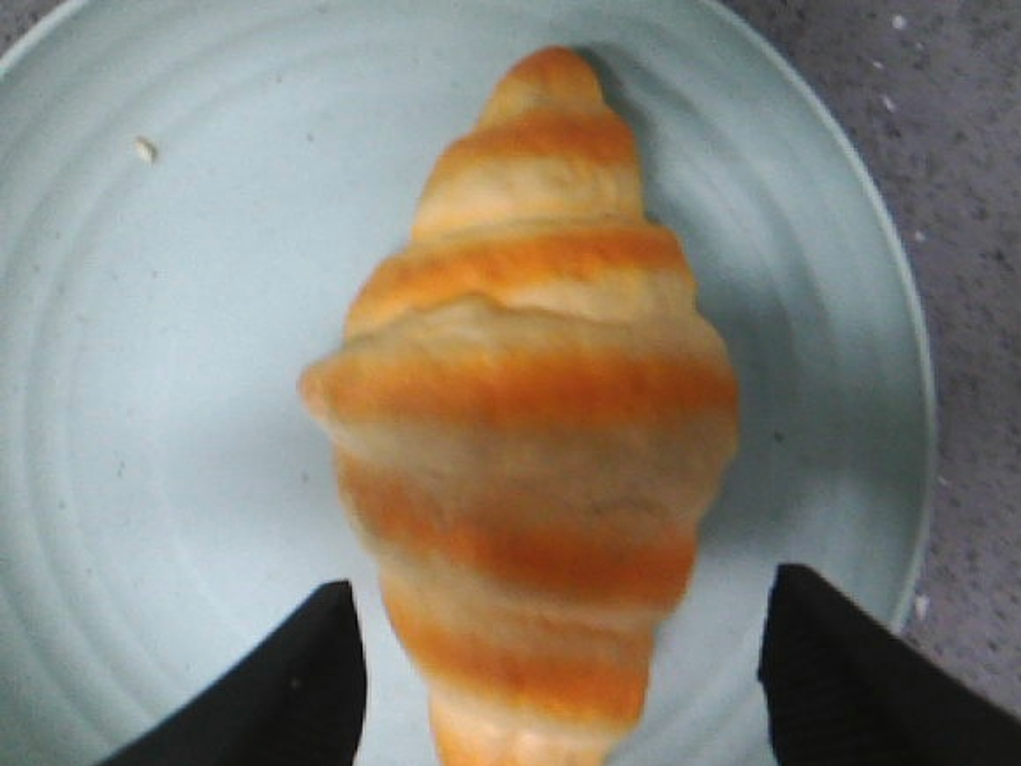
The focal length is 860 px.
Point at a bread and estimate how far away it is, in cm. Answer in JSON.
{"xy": [525, 397], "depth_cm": 14.1}
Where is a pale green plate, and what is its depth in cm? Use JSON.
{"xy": [173, 286], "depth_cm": 17.6}
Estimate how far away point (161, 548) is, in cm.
17.7
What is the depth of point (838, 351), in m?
0.191
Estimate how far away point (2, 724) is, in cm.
15.9
